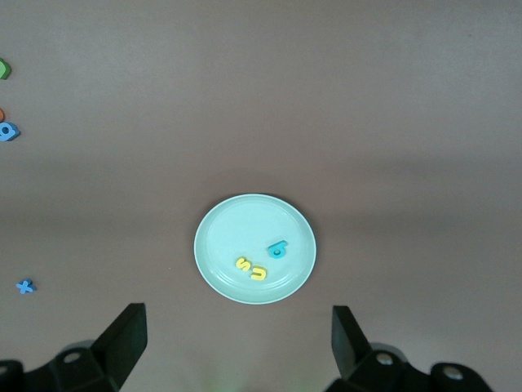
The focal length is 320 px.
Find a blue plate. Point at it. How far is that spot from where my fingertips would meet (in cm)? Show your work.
Where the fingertips would meet: at (242, 312), depth ≈ 16.4 cm
Blue plate: at (254, 242), depth ≈ 53.0 cm
Ahead = object depth − fingertip depth = 53.0 − 16.4 = 36.6 cm
Right of the fingertips ≈ -0.3 cm
Down from the fingertips ≈ 1.7 cm
Total distance = √(ahead² + right² + down²) = √(36.6² + (-0.3)² + 1.7²) = 36.6 cm
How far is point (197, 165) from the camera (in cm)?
49.7
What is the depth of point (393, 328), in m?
0.57
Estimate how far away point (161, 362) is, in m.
0.62
